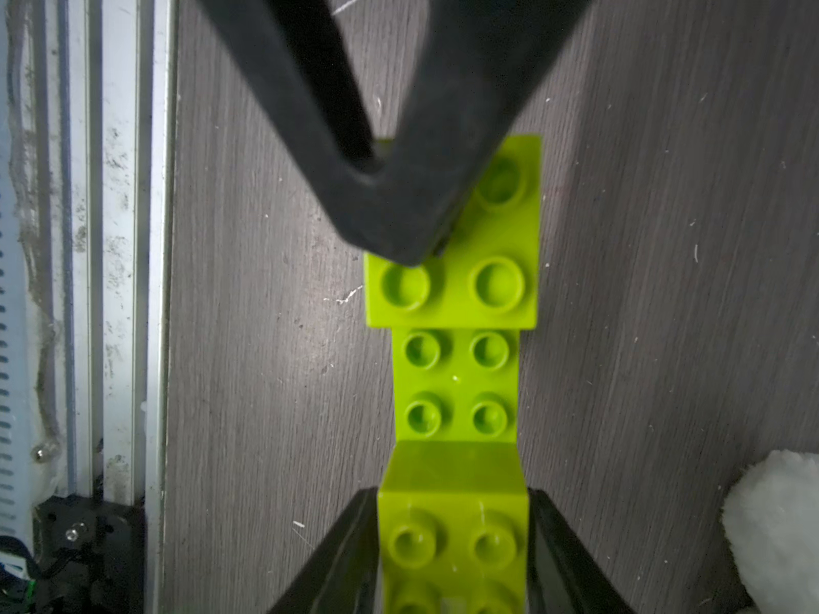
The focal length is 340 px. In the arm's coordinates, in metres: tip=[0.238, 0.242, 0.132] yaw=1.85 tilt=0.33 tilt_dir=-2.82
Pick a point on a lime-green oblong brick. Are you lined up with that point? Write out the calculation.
Lime-green oblong brick: at (455, 384)
Going straight down, the gripper lands at: (459, 505)
Offset right in the picture ~ -0.002 m
Offset up in the picture ~ 0.034 m
Picture right, in the arm's axes = (cos(yaw), sin(yaw)) = (cos(1.85), sin(1.85)) = (-0.276, 0.961)
Picture up, in the arm's axes = (-sin(yaw), cos(yaw)) = (-0.961, -0.276)
Move = offset right * picture right + offset up * picture up = -0.002 * (-0.276, 0.961) + 0.034 * (-0.961, -0.276) = (-0.032, -0.011) m
Target = tip + move = (0.238, 0.242) + (-0.032, -0.011) = (0.206, 0.231) m
Distance to move = sqrt((-0.032)**2 + (-0.011)**2) = 0.034 m
Lined up (within 0.02 m)? 0.034 >= 0.02, so no
